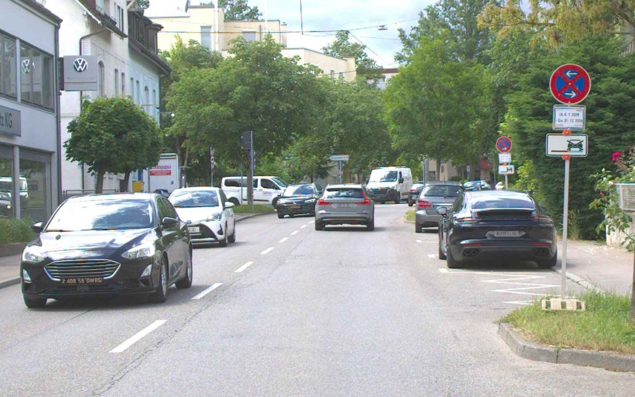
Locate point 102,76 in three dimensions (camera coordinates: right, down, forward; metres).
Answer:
(-7.41, -4.16, 51.42)

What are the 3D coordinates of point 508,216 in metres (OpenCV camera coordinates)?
(3.34, 0.31, 26.10)

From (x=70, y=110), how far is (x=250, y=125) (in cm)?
2746

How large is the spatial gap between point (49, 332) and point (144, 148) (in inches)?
1198

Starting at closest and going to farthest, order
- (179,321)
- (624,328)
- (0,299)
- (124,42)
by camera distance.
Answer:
(624,328) → (179,321) → (0,299) → (124,42)

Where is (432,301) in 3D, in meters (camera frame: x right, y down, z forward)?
(1.44, 1.29, 18.70)

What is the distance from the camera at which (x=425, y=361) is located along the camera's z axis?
40.8 ft

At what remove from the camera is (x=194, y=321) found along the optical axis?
52.0 feet

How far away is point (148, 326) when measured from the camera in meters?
15.3

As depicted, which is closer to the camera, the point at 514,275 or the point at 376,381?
the point at 376,381

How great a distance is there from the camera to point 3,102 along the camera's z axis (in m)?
41.4

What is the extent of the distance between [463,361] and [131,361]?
109 inches

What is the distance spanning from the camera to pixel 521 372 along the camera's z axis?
11597 millimetres

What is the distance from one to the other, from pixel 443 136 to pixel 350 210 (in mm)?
11904

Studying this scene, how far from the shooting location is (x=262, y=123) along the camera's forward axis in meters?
78.9

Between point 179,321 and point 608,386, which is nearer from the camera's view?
point 608,386

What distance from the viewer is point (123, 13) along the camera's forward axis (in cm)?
6322

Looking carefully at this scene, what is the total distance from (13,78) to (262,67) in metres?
35.6

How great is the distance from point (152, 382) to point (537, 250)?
15.8 m

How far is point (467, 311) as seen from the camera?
57.3 ft

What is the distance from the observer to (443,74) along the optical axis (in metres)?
56.5

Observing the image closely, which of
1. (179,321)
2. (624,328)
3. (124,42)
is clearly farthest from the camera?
(124,42)

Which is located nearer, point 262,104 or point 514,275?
point 514,275
